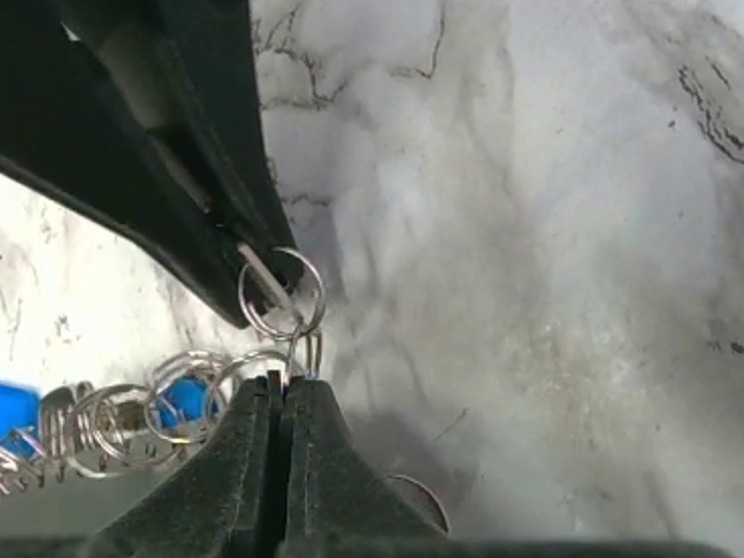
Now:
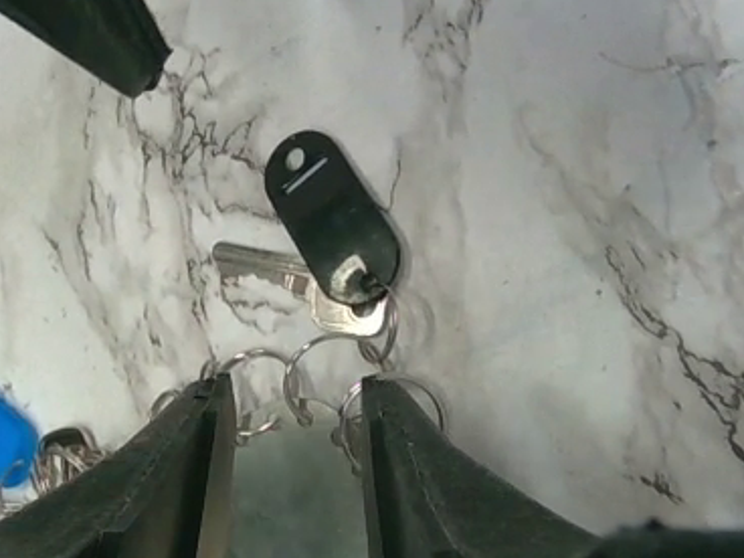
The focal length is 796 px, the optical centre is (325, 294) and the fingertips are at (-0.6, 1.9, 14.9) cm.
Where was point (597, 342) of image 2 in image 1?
[671, 184]
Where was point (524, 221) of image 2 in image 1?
[581, 58]
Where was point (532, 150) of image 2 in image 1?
out of view
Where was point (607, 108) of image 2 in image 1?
out of view
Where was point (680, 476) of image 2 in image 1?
out of view
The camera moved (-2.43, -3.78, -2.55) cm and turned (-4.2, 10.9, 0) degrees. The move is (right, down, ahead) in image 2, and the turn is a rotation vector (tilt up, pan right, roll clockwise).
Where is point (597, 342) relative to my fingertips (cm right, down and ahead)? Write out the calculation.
Match in image 1: (671, 184)
Lens distortion: small
Without the rotation = (671, 184) rotated by (4.2, -10.9, 0) degrees = (506, 132)
Disparity in y = 132 - 342 = -210 px
Pixels from centre = 132 - 294 = -162 px
Depth = (focal length · move down - pixels from centre · move ahead) / disparity = (796 · (-3.78) - (-162) · (-2.55)) / (-210) = (-3008.88 - 413.1) / (-210) = -3421.98 / (-210) = 16.3 cm
Right of the camera = (x - centre x) · depth / focal length = (597 - 325) · 16.3 / 796 = 5.6 cm
Down from the camera = (y - centre y) · depth / focal length = (342 - 294) · 16.3 / 796 = 1.0 cm
Offset = (right, down, depth) - fingertips = (5.6, 1.0, 16.3) - (-0.6, 1.9, 14.9) = (6.2, -0.9, 1.4) cm
Between the fingers? no
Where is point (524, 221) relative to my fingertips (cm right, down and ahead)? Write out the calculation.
Match in image 1: (581, 58)
Lens distortion: small
Without the rotation = (581, 58) rotated by (4.2, -10.9, 0) degrees = (426, 4)
Disparity in y = 4 - 221 = -217 px
Pixels from centre = 4 - 294 = -290 px
Depth = (focal length · move down - pixels from centre · move ahead) / disparity = (796 · (-3.78) - (-290) · (-2.55)) / (-217) = (-3008.88 - 739.5) / (-217) = -3748.38 / (-217) = 17.3 cm
Right of the camera = (x - centre x) · depth / focal length = (524 - 325) · 17.3 / 796 = 4.3 cm
Down from the camera = (y - centre y) · depth / focal length = (221 - 294) · 17.3 / 796 = -1.6 cm
Offset = (right, down, depth) - fingertips = (4.3, -1.6, 17.3) - (-0.6, 1.9, 14.9) = (4.9, -3.5, 2.4) cm
Between the fingers? no
